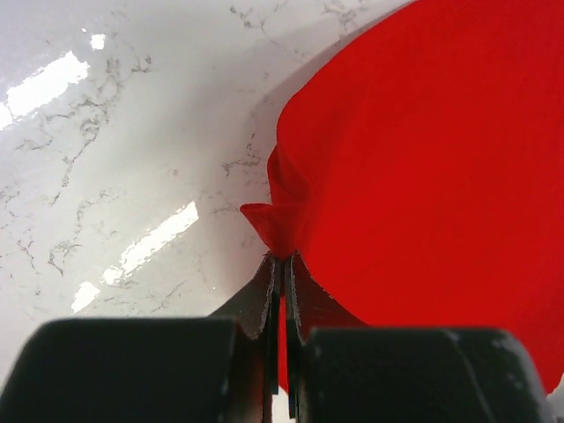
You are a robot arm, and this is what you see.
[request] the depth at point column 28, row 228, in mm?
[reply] 179 mm.
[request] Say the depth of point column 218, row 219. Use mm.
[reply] 221 mm.
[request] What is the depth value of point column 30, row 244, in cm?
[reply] 18.2 cm.
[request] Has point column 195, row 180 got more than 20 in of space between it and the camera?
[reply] No.
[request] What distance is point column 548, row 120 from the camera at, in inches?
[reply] 11.0 in.
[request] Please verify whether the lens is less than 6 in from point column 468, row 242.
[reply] No.
